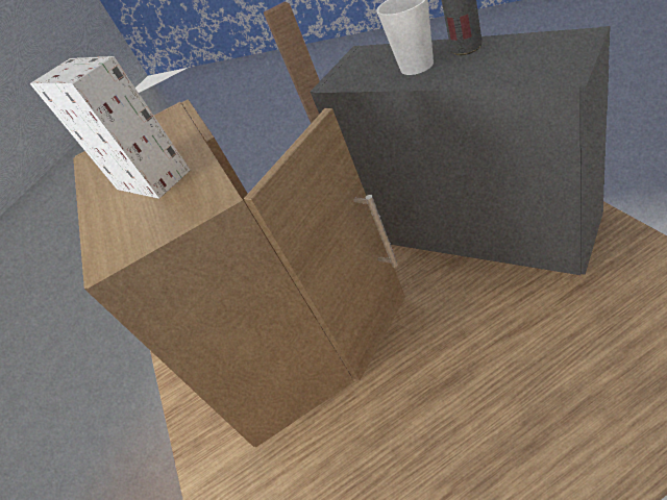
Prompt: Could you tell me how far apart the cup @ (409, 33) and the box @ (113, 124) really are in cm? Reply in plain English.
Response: Measured point to point, the cup @ (409, 33) and the box @ (113, 124) are 44.9 centimetres apart.

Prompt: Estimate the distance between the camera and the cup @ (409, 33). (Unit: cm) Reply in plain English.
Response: The photo places the cup @ (409, 33) at a depth of 76.5 centimetres.

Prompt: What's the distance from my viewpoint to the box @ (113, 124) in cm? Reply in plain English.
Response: The camera depth at the box @ (113, 124) is 62.5 centimetres.

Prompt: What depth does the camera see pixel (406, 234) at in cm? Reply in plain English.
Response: Pixel (406, 234) is at a depth of 106.4 centimetres.

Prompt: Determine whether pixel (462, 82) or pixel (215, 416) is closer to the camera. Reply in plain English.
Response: Of pixel (462, 82) and pixel (215, 416), the lower depth value goes to pixel (462, 82).

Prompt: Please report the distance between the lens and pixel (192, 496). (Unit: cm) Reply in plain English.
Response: The photo places pixel (192, 496) at a depth of 85.9 centimetres.

